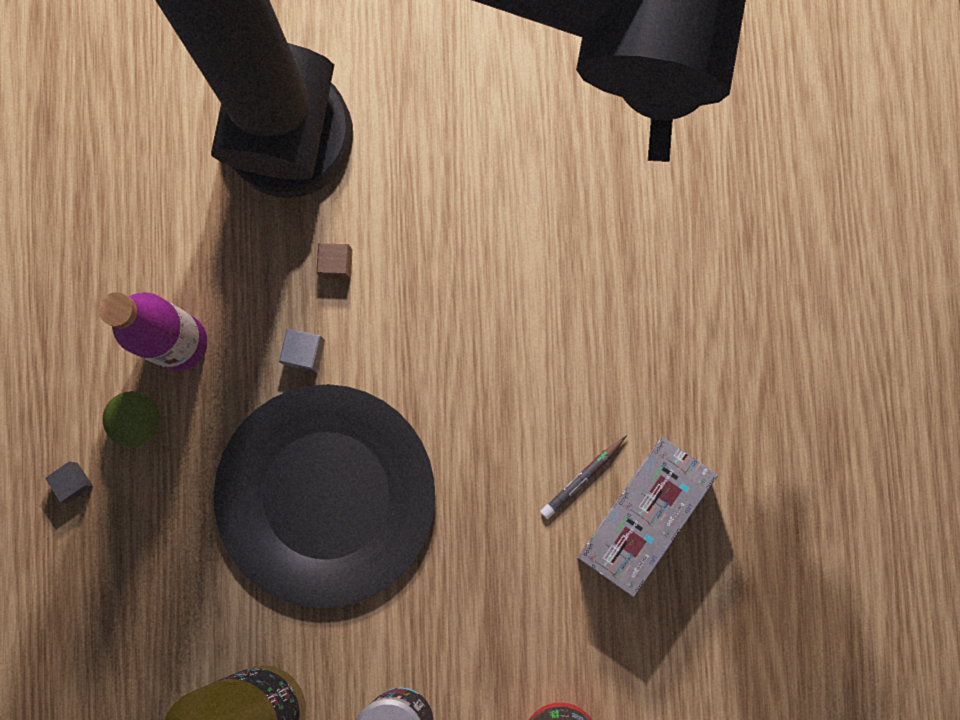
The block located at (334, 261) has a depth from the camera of 1.57 m.
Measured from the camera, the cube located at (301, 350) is 1.55 m away.
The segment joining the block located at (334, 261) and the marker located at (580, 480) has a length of 0.33 m.
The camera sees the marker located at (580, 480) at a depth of 1.55 m.
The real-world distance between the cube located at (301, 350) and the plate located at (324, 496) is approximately 0.15 m.
